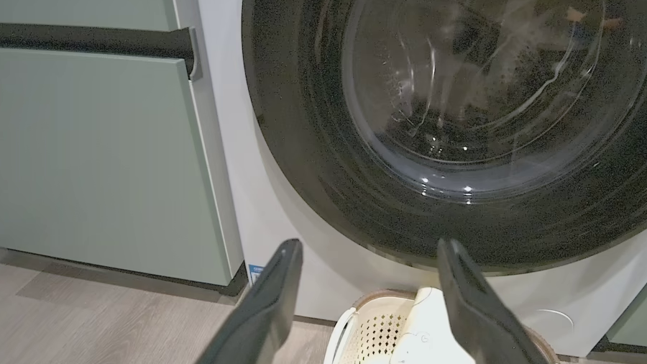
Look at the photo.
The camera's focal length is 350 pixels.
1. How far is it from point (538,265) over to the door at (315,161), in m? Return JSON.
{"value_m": 0.299}
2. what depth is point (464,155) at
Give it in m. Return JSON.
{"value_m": 0.430}
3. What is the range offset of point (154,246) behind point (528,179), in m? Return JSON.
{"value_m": 0.232}
